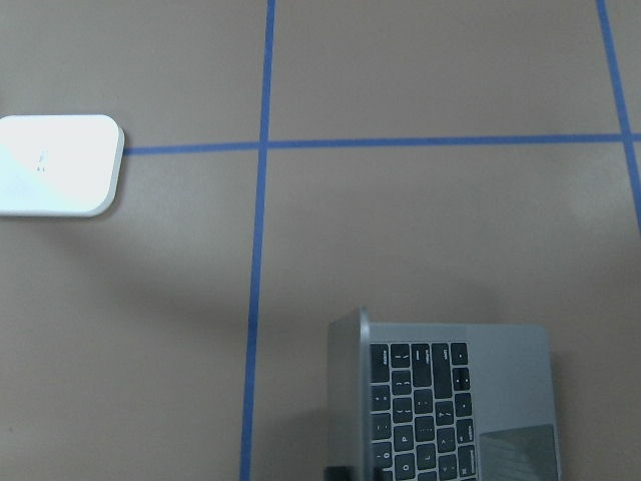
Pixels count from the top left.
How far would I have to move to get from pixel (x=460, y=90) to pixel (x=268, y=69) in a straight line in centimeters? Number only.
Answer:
23.0
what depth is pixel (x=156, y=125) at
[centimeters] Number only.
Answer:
56.3
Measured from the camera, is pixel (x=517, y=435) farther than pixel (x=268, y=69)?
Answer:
no
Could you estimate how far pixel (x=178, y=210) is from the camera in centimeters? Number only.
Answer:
52.8
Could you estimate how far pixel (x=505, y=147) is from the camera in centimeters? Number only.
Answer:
51.2
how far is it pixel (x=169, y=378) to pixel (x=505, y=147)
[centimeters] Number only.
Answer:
43.4
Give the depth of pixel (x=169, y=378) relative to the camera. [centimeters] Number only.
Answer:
47.7
